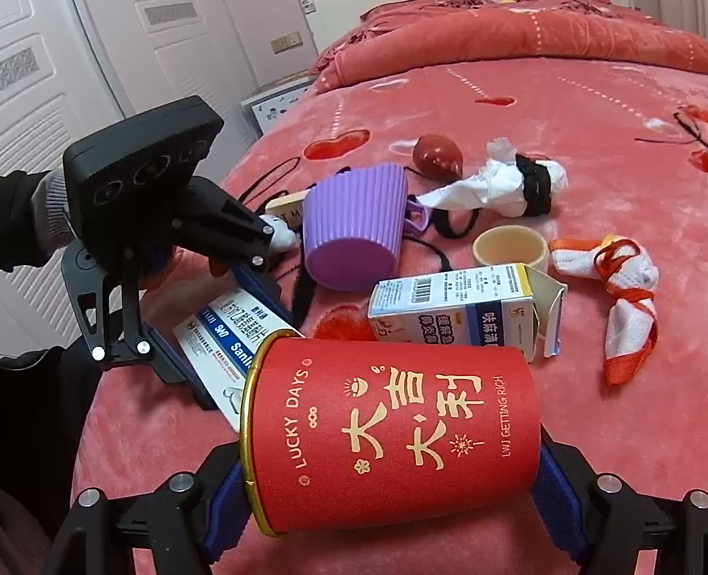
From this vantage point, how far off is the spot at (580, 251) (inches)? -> 6.2 in
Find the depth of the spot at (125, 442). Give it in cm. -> 18.0 cm
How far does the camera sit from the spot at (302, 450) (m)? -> 0.082 m
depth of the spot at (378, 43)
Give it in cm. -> 68.1 cm
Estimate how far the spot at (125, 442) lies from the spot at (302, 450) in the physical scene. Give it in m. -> 0.179 m
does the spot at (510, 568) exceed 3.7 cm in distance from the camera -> yes
